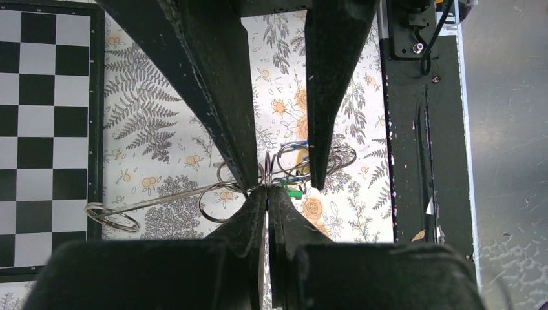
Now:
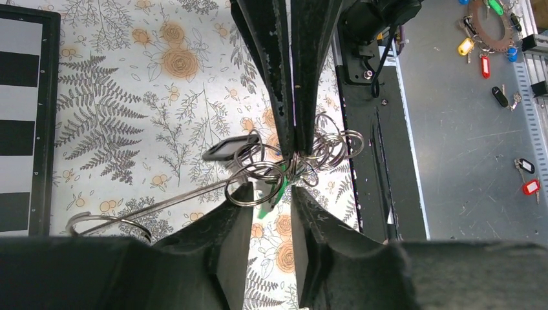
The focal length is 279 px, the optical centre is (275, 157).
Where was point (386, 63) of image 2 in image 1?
[444, 33]
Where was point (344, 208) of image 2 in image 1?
[376, 195]
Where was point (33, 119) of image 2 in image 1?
[86, 104]
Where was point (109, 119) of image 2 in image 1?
[149, 103]
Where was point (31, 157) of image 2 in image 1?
[86, 138]
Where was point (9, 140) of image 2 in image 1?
[69, 123]
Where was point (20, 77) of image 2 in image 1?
[73, 67]
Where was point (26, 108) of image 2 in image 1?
[80, 95]
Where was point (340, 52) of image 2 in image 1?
[386, 23]
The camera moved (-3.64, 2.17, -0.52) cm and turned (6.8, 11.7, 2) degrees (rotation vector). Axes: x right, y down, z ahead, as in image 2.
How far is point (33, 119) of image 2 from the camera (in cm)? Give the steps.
In image 1: (86, 104)
Lens distortion: small
Without the rotation = (86, 104) rotated by (-6.8, -11.7, -2) degrees = (-9, 140)
Shift in x = -9 - 33 = -42 px
Pixels from centre = -9 - 275 = -284 px
Depth = (focal length · move right - pixels from centre · move ahead) / shift = (279 · (-3.64) - (-284) · (-0.52)) / (-42) = (-1015.56 - 147.68) / (-42) = -1163.24 / (-42) = 27.7 cm
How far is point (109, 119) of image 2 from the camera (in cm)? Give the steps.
In image 1: (149, 103)
Lens distortion: small
Without the rotation = (149, 103) rotated by (-6.8, -11.7, -2) degrees = (74, 138)
Shift in x = 74 - 109 = -35 px
Pixels from centre = 74 - 275 = -201 px
Depth = (focal length · move right - pixels from centre · move ahead) / shift = (279 · (-3.64) - (-201) · (-0.52)) / (-35) = (-1015.56 - 104.52) / (-35) = -1120.08 / (-35) = 32.0 cm
